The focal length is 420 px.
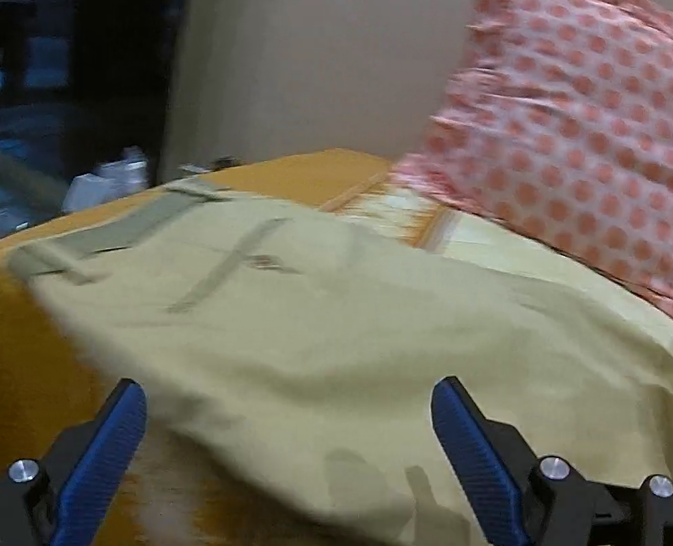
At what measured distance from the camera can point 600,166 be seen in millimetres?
455

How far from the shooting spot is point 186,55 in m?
0.79

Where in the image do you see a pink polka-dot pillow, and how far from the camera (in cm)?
(620,131), 44.2 cm

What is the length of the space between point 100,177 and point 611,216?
2.655ft

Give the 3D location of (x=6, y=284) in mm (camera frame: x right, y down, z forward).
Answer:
(-177, 6, 176)

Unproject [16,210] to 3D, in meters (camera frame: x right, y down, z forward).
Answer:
(-0.847, -0.173, 0.877)

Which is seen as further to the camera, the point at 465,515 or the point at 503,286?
the point at 503,286

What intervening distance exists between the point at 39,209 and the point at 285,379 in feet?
3.53

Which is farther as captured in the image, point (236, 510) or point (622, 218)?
point (622, 218)

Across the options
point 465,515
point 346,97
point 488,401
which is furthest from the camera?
point 346,97

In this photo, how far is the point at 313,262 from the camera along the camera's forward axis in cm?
23.8

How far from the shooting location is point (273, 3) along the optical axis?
0.68 metres

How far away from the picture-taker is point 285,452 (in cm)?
12.7

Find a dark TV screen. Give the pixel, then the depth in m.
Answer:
[87,35], 0.654 m

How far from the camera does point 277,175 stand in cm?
45.6

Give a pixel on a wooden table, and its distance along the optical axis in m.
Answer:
(19, 322), 0.181 m

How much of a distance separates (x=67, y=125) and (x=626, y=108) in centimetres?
104.1

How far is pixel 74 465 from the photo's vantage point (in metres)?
0.07

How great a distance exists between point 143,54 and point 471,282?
0.68 metres

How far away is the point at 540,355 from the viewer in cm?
24.1
